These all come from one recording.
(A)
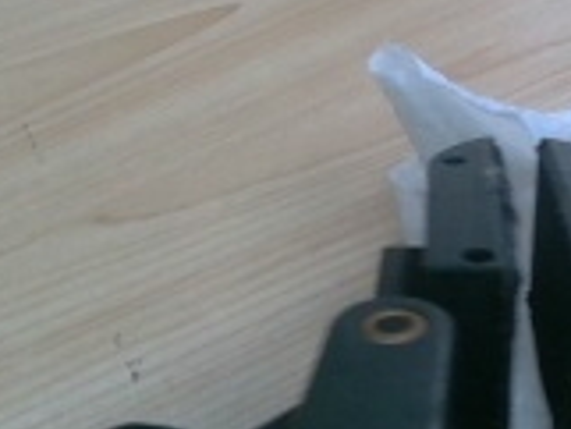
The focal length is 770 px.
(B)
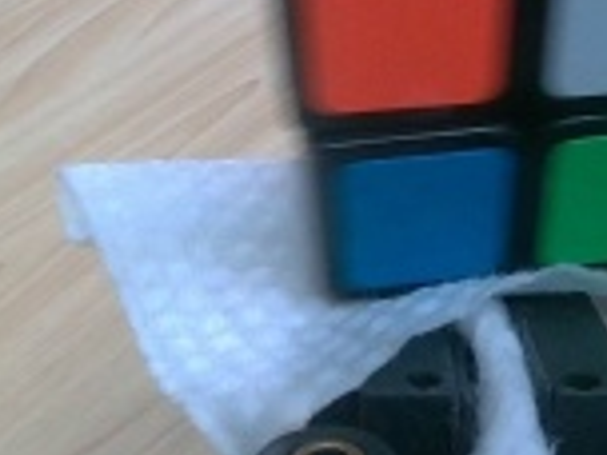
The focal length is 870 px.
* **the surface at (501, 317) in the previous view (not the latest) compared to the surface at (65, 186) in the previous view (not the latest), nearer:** The surface at (501, 317) in the previous view (not the latest).
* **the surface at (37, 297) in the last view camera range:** 8.7 inches.
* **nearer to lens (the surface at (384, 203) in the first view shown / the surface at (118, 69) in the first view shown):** The surface at (384, 203) in the first view shown.
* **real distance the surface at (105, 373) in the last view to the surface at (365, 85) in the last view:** 6.0 inches.
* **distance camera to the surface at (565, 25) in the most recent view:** 2.5 inches.
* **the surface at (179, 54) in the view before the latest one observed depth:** 8.5 inches.
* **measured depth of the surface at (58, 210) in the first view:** 7.5 inches.
